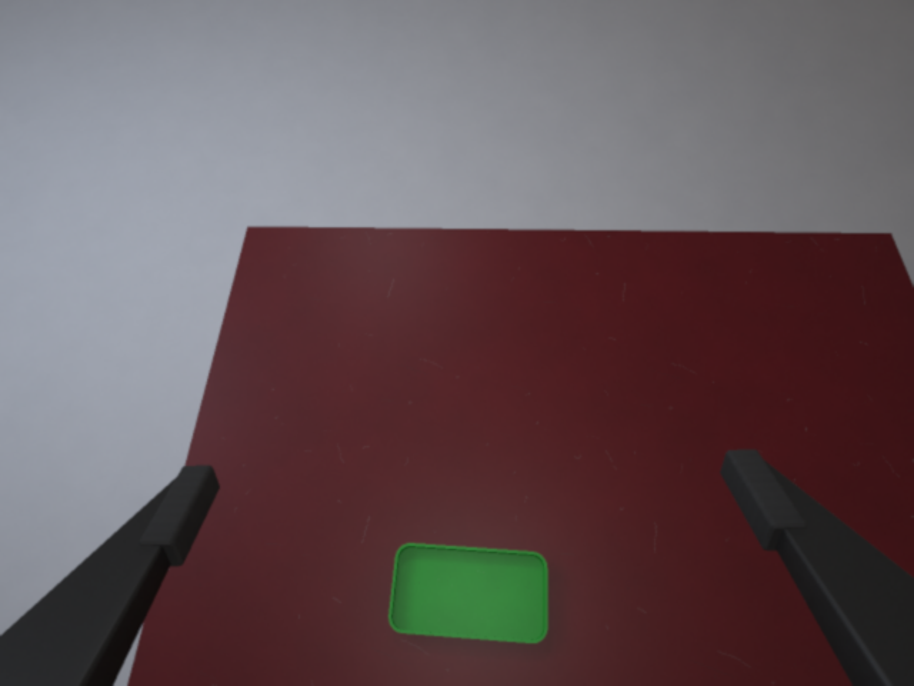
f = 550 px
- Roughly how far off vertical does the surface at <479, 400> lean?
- 90 deg
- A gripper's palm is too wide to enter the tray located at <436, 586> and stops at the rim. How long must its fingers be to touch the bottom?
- 0.8cm
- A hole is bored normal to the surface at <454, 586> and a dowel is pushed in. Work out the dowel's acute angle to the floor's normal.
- 0 deg
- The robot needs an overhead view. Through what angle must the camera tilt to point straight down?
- 28 deg
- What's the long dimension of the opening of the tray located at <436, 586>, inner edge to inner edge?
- 11.3cm
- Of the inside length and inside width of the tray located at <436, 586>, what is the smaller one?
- 5.8cm
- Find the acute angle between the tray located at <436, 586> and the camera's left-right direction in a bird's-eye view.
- 4 deg
